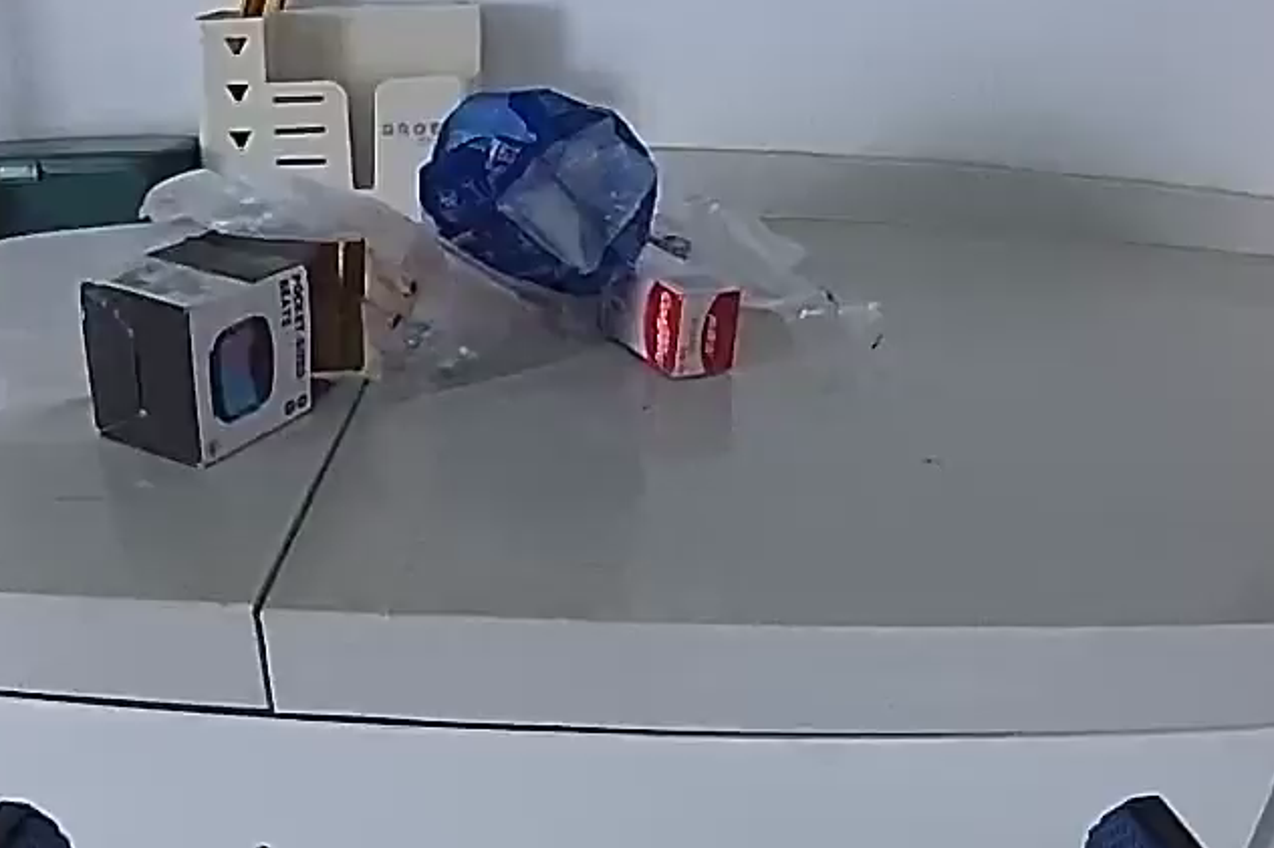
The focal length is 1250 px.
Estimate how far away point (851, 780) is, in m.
0.49
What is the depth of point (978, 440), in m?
0.60
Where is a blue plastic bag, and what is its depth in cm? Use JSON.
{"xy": [537, 182], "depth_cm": 64.3}
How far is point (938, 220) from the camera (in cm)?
98.2
